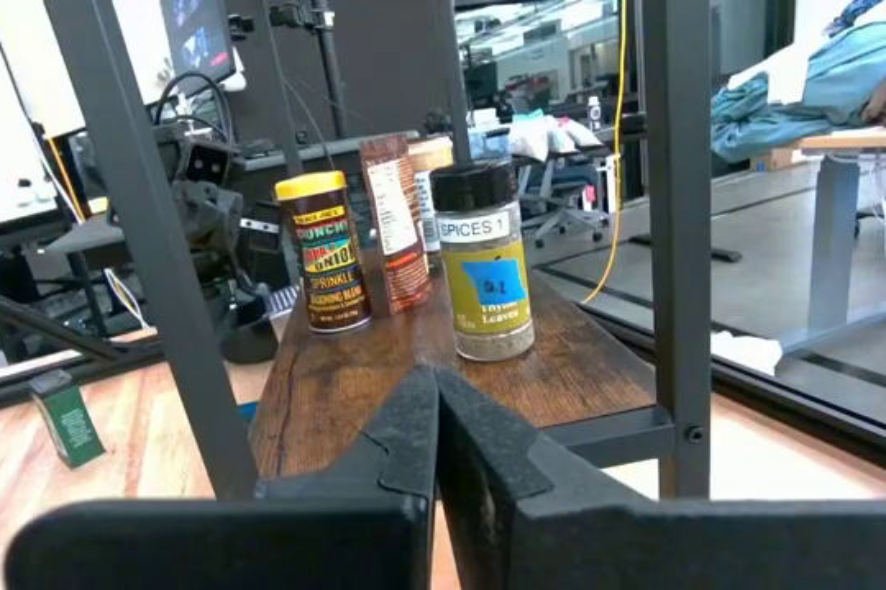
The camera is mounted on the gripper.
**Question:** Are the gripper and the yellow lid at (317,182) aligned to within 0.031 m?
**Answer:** No

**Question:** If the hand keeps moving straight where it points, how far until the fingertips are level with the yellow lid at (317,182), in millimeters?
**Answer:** Around 254 mm to go.

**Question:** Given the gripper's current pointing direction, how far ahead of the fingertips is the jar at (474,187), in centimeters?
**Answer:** Roughly 15.5 cm.

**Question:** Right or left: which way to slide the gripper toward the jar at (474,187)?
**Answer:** Right.

